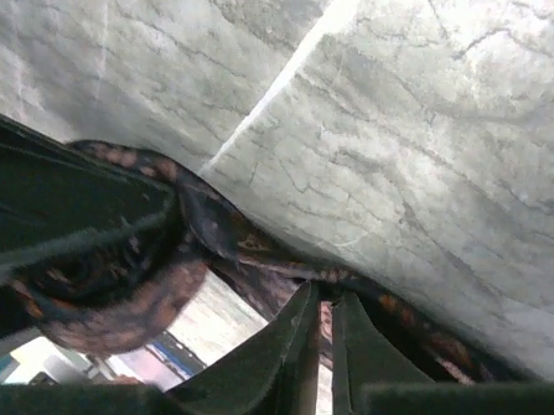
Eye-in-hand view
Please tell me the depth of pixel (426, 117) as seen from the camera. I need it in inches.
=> 3.4 in
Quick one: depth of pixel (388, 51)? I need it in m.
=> 0.083 m
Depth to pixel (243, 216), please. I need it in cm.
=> 16.3 cm
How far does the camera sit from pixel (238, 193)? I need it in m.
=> 0.156 m
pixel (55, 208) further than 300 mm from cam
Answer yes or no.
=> no
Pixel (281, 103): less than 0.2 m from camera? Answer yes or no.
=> yes
